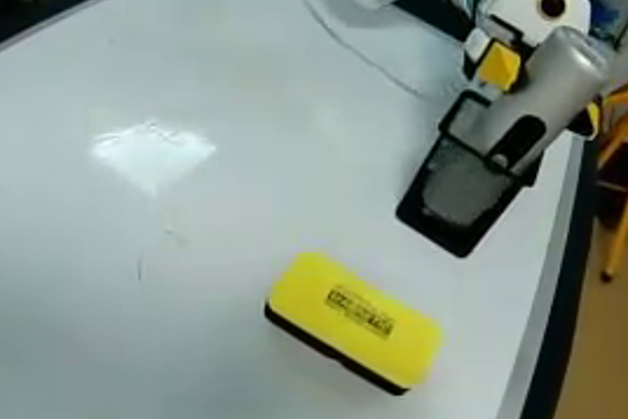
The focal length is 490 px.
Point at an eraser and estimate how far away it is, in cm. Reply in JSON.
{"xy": [352, 321], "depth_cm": 30.2}
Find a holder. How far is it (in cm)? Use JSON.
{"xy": [476, 181], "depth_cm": 35.6}
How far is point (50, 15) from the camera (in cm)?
44.2
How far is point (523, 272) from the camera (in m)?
0.416
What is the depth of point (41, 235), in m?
0.294
